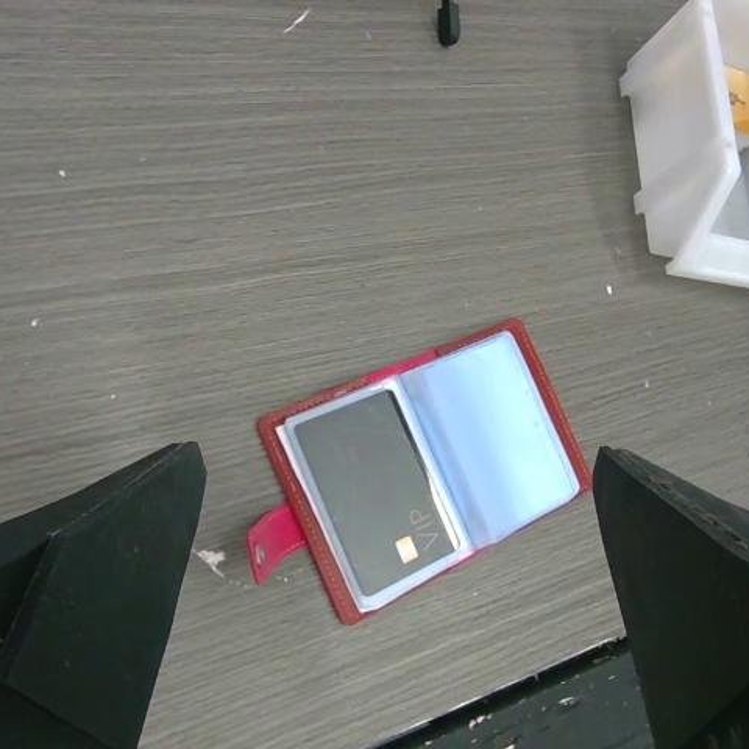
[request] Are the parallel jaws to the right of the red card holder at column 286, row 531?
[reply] yep
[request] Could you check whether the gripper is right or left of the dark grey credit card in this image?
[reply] right
